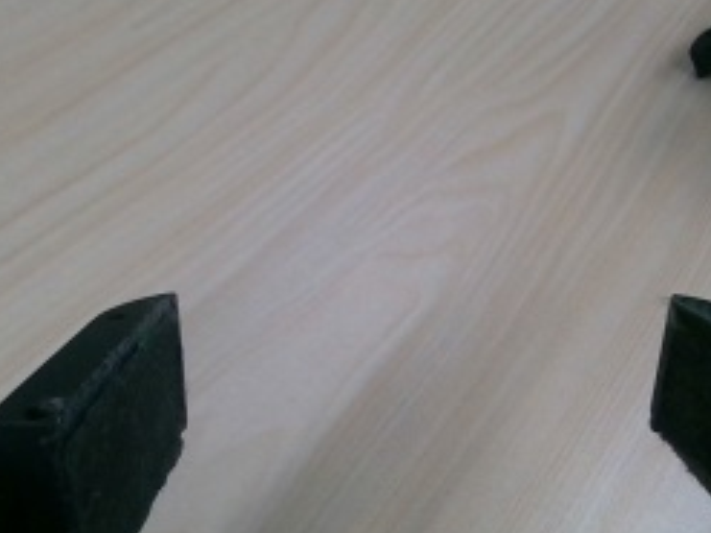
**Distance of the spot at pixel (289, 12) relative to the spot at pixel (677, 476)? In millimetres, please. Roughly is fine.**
270

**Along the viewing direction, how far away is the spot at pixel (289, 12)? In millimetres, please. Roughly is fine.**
320

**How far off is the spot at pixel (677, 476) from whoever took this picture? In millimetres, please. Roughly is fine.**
207

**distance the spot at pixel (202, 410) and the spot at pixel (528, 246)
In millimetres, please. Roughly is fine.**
141

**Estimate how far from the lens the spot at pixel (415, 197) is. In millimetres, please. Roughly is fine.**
263

